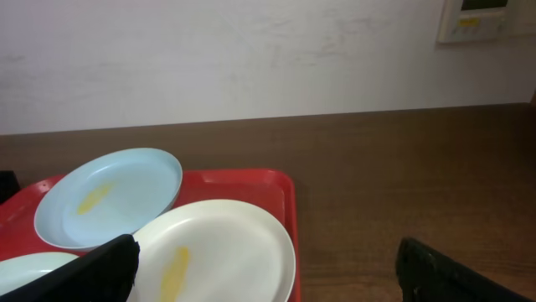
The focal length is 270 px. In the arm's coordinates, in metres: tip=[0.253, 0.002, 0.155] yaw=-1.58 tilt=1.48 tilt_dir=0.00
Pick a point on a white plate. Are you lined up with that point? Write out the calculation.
White plate: at (216, 252)
Spot straight below the gripper: below the image
Gap right in the image ≈ -0.067 m
Gap up in the image ≈ 0.137 m
Image right, in the arm's axes = (cos(yaw), sin(yaw)) = (cos(-1.58), sin(-1.58)) = (-0.009, -1.000)
Image up, in the arm's axes = (-sin(yaw), cos(yaw)) = (1.000, -0.009)
Move = gap right · image right + gap up · image up = -0.067 · (-0.009, -1.000) + 0.137 · (1.000, -0.009) = (0.138, 0.066) m
Target = tip + move = (0.253, 0.002) + (0.138, 0.066) = (0.391, 0.068) m
Length of the move = √(0.138² + 0.066²) = 0.153 m
Lined up (within 0.02 m)? 0.153 ≥ 0.02, so no
